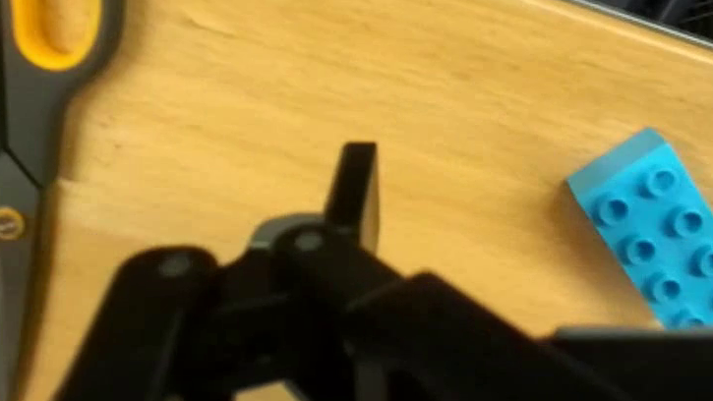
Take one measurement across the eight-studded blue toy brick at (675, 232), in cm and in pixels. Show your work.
Real span: about 3.1 cm
Endpoints: (622, 266), (709, 211)
Span in pixels = sqrt((709 - 622)^2 + (266 - 211)^2) = 103 px
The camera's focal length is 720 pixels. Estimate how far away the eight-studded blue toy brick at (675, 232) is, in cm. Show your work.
Depth = focal length * real span / span in pixels = 720 * 3.1 / 103 = 21.7 cm
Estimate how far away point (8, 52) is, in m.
0.208
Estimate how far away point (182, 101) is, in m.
0.224
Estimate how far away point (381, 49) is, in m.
0.219
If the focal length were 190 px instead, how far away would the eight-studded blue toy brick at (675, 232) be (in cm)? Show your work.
Depth = focal length * real span / span in pixels = 190 * 3.1 / 103 = 5.7 cm
